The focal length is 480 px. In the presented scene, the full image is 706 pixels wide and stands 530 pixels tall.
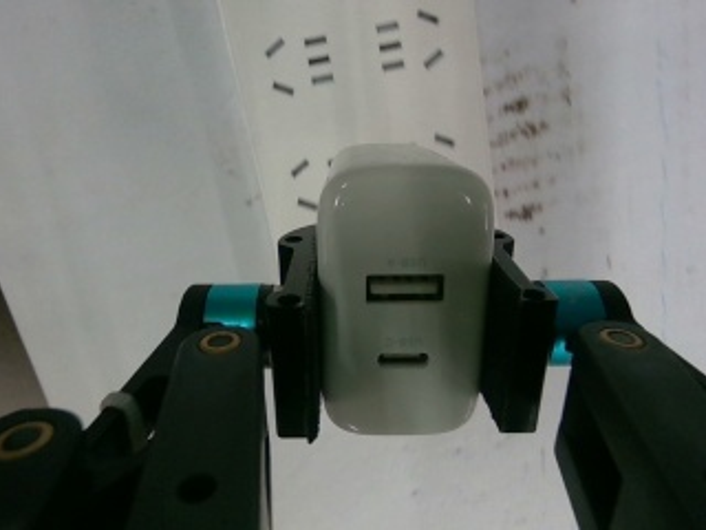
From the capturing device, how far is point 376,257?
3.40 inches

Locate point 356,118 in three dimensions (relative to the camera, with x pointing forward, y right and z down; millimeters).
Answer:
(172, 1, -53)

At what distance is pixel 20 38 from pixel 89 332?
4.99 inches

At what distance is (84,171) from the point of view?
0.661 ft

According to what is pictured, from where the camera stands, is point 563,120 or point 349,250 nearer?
point 349,250

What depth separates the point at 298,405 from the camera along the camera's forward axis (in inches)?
3.38

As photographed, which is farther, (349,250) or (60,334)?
(60,334)

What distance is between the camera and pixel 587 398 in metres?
0.070

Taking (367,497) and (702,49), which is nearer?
(702,49)

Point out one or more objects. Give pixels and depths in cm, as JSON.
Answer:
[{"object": "white USB charger", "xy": [404, 290], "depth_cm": 8.9}]

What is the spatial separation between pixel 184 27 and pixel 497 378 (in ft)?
0.580

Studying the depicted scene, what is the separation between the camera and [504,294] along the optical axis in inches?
3.47

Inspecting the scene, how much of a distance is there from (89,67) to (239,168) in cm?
7.1

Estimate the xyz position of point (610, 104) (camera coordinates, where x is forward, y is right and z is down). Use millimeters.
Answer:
(201, 107, -67)

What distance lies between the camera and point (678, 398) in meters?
0.061

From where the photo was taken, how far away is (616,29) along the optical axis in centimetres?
19.3

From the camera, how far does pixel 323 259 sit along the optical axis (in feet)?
0.291

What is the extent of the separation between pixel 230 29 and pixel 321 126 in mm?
45
